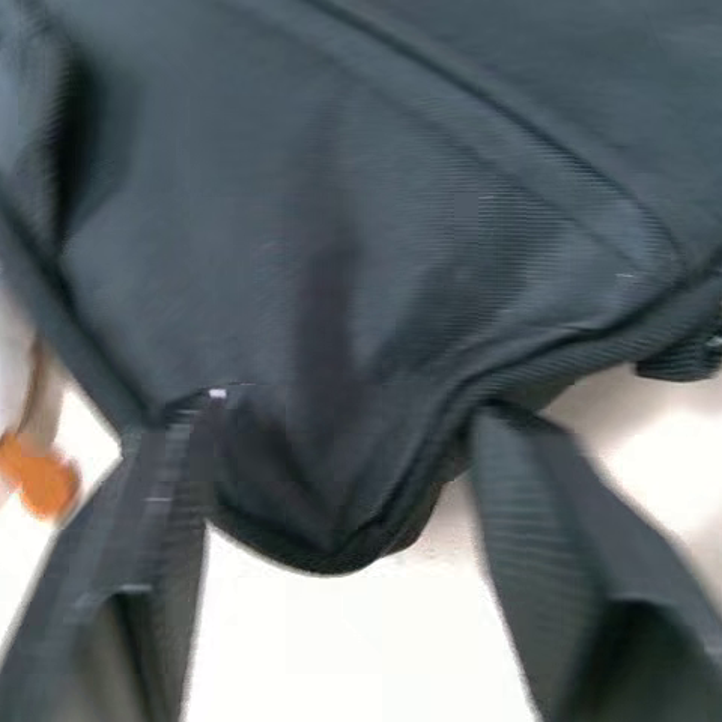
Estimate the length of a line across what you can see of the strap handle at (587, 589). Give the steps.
Physical span ≈ 2.1 cm
Opposite edges: (515, 641), (662, 537)
Span in pixels = √((662 - 515)² + (641 - 537)²) = 180 px
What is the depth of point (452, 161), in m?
0.11
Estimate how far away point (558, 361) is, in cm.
8.8
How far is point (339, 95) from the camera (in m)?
0.12
